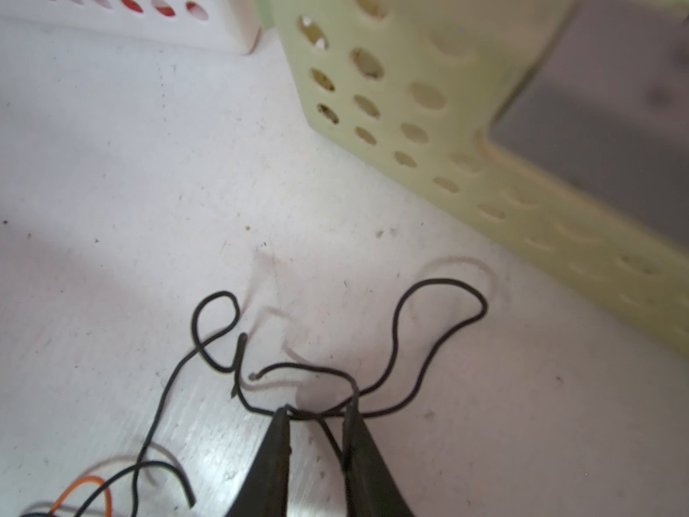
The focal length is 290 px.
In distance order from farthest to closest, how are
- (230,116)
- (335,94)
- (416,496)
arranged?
(230,116) > (416,496) > (335,94)

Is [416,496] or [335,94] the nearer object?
[335,94]

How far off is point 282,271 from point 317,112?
56 mm

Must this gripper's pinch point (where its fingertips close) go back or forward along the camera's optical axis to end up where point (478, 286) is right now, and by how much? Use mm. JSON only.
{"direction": "forward", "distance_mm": 17}

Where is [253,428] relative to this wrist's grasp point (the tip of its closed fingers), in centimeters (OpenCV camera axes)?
(-2.2, 1.0, 1.3)

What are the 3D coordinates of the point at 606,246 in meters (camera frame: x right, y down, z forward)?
(0.060, -0.003, 0.074)

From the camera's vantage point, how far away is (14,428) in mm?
108

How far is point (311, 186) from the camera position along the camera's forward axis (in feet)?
0.386

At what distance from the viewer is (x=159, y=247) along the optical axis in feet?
0.381

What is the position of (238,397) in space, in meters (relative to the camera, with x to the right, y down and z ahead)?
(-0.042, 0.050, 0.108)

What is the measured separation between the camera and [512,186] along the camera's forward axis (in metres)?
0.073

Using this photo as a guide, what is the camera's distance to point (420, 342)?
109 mm

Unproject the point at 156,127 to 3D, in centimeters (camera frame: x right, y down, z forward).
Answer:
(-8.7, -5.6, 12.3)

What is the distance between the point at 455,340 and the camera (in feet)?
0.358

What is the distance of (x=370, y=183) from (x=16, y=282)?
165 mm

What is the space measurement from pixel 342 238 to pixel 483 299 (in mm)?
55

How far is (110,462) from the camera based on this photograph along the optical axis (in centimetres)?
10.6

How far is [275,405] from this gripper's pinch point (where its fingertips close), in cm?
2.0

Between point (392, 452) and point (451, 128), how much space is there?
0.099 metres

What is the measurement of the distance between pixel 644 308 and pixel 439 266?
2.10 inches

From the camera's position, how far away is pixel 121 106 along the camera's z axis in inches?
4.93

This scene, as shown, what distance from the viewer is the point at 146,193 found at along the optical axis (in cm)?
11.9

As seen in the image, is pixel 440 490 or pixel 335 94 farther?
pixel 440 490

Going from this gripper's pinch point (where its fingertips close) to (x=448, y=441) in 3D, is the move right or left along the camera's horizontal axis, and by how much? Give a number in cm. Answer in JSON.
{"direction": "right", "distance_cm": 4.7}

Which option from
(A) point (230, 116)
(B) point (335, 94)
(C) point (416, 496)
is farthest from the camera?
(A) point (230, 116)

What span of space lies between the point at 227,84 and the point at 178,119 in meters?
0.027
